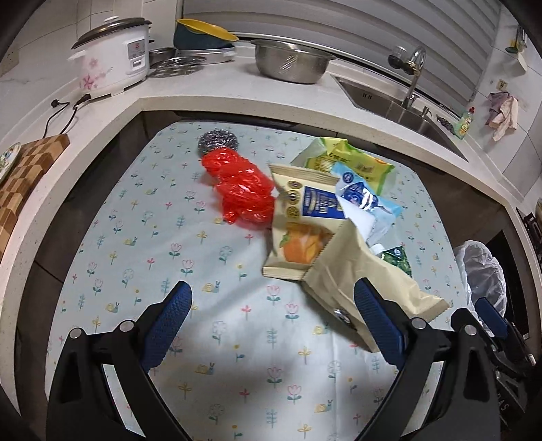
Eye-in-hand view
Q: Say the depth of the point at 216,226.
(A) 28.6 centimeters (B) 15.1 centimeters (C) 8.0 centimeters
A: (A) 28.6 centimeters
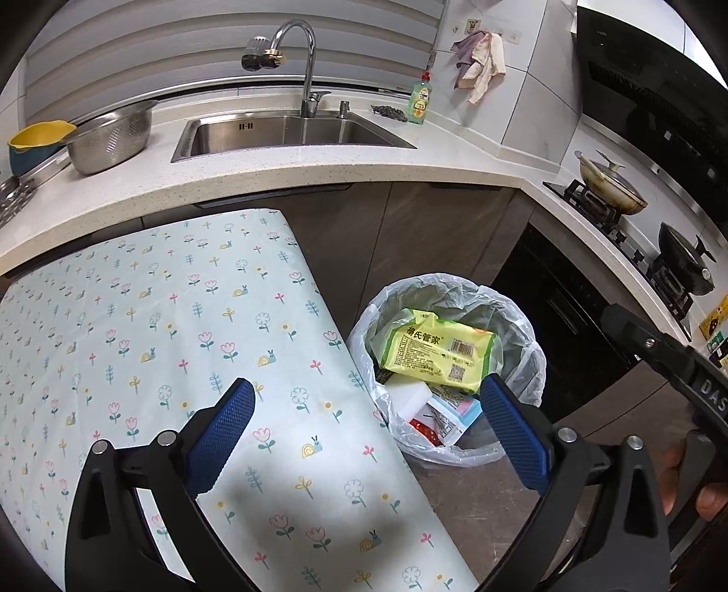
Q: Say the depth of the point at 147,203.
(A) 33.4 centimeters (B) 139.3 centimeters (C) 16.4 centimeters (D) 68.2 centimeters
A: (A) 33.4 centimeters
